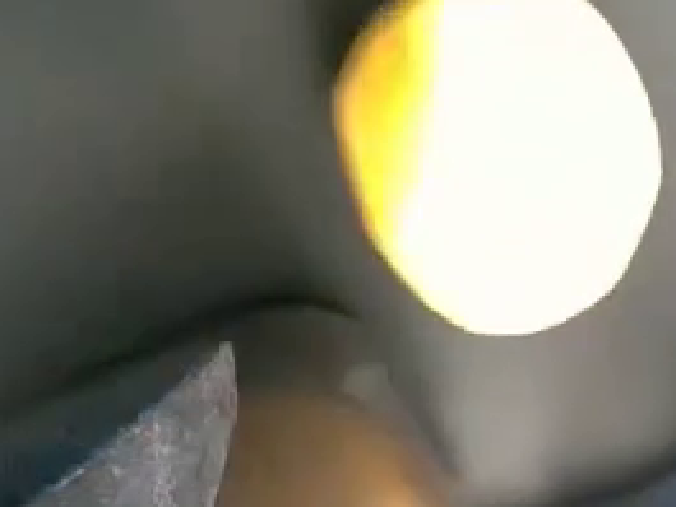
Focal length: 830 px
Query: I wonder if the yellow lemon at (498, 149) is further away from the camera than the spot at (422, 309).
Result: No.
Query: I wonder if the spot at (294, 357) is further away from the camera than the spot at (595, 113).
Result: Yes.
Query: I wonder if the spot at (251, 136) is further away from the camera than the spot at (394, 284).
Result: No.
Query: Looking at this photo, what's the depth of the spot at (141, 286)? Report lengths in cm. Round it.
Result: 19
Query: How far away from the viewer does the spot at (353, 240) sit? Report lengths in cm. Round it.
Result: 20
Query: Length of the straight line joining the spot at (251, 136) and the yellow lemon at (498, 149)? Report lengths in cm. Round it.
Result: 6
Query: Distance, the spot at (394, 284) to the spot at (595, 113)? Report lengths in cm. Round it.
Result: 8
